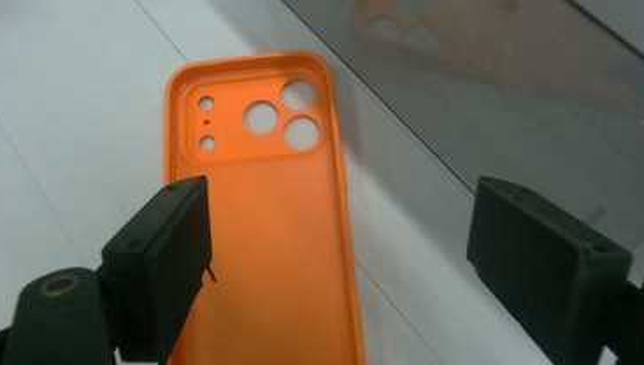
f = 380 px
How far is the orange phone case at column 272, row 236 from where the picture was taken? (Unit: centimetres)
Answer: 16 cm or so.
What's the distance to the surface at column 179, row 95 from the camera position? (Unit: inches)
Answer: 7 in.
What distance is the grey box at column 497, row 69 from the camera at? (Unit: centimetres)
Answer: About 18 cm.
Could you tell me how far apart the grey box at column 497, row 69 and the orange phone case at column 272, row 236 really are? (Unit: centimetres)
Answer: I'd say 13 cm.
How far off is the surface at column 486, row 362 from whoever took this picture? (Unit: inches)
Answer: I'd say 6 in.
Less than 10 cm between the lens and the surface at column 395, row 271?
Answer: no
